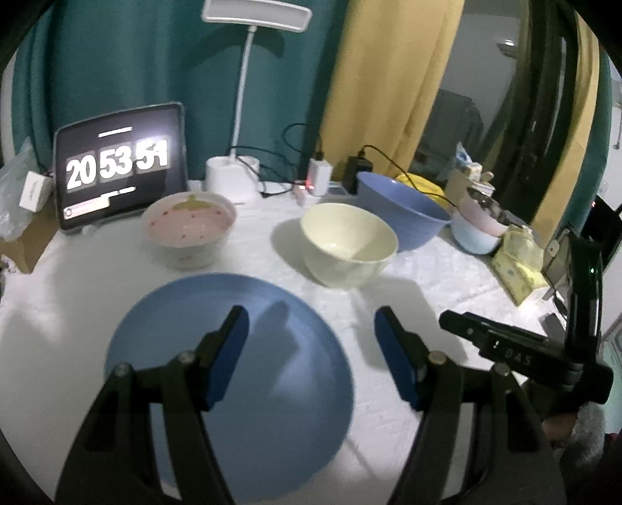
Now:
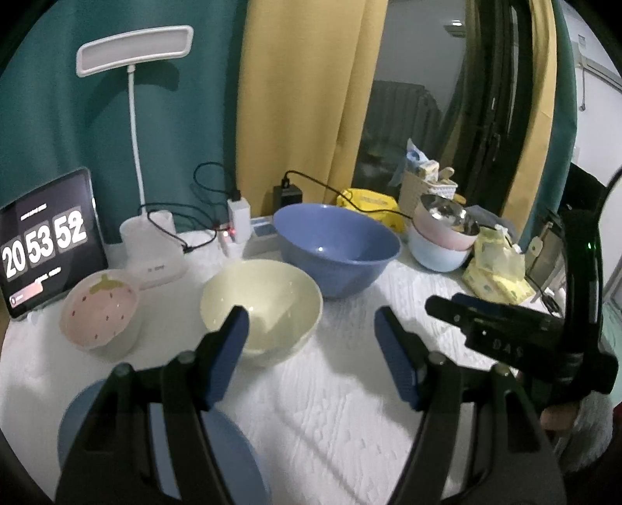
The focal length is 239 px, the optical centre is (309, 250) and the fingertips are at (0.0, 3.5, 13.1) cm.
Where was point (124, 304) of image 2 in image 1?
[207, 224]
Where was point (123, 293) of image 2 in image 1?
[209, 215]
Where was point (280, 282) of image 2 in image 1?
[358, 226]
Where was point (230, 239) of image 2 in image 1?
[307, 192]
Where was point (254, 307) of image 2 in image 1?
[330, 244]
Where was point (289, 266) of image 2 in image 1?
[369, 213]
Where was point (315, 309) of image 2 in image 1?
[389, 249]
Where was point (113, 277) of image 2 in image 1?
[201, 198]
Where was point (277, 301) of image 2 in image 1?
[352, 240]
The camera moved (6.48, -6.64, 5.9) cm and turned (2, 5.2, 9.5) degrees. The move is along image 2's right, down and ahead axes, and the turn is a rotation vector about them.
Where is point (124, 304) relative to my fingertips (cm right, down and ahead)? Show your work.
Same point in image 1: (207, 224)
Lens distortion: too large to triangulate
Depth ≈ 23.1 cm
Right of the camera ≈ -23.6 cm
Down from the camera ≈ 6.8 cm
From the fingertips = (right, down, depth) - fingertips = (-23.6, 6.8, 23.1) - (0.0, 3.5, 13.1) = (-23.6, 3.3, 10.0) cm
Between the fingers? no
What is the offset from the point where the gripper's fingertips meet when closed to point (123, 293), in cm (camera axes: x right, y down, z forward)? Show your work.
Same point in image 1: (209, 215)
Lens distortion: too large to triangulate
Depth ≈ 23.0 cm
Right of the camera ≈ -23.4 cm
Down from the camera ≈ 5.4 cm
From the fingertips = (right, down, depth) - fingertips = (-23.4, 5.4, 23.0) - (0.0, 3.5, 13.1) = (-23.4, 1.9, 9.9) cm
Between the fingers? no
